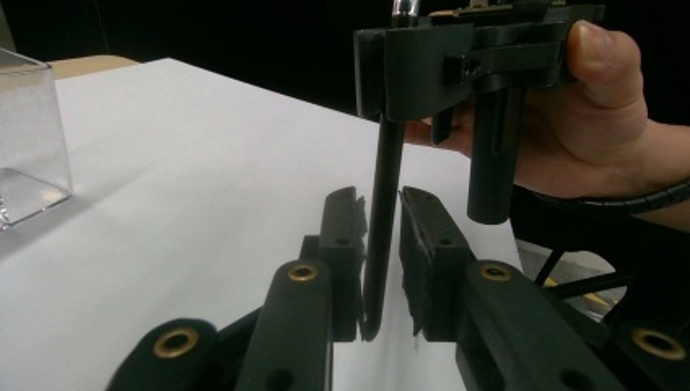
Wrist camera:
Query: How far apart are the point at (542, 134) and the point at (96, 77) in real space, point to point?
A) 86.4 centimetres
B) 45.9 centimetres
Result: B)
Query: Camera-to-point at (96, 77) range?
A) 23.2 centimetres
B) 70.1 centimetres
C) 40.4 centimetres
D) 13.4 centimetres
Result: C)
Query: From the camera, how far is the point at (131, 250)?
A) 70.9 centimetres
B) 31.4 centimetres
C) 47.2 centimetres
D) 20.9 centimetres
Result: D)
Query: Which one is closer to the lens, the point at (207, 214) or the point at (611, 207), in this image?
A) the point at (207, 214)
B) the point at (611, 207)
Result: B)
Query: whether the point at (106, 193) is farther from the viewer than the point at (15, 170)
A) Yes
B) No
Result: A)
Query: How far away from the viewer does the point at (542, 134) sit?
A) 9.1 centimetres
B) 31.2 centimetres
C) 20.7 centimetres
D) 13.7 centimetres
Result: C)
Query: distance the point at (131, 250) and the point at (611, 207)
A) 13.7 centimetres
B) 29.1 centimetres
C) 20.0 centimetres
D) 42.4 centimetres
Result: B)
